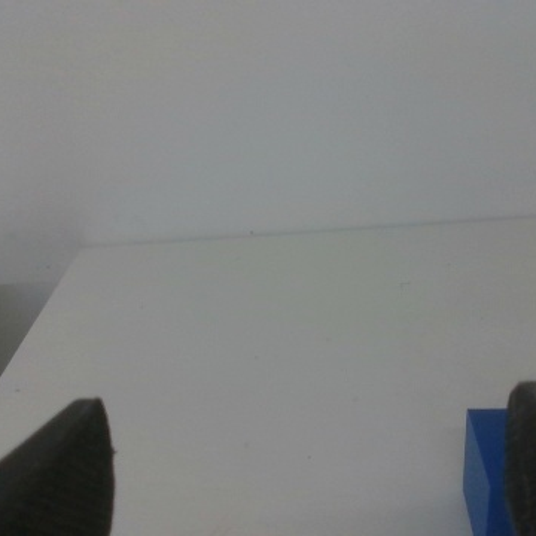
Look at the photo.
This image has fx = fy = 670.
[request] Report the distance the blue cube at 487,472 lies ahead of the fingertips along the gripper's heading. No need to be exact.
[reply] about 14 cm
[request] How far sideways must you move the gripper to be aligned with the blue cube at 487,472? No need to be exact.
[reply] right 8 cm
